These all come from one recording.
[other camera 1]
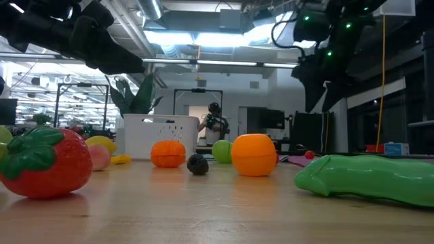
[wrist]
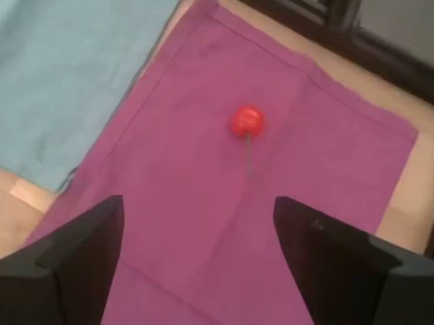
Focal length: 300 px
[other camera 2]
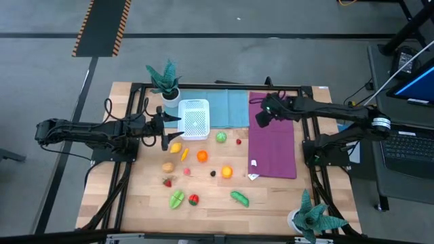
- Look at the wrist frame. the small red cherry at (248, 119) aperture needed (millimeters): 25
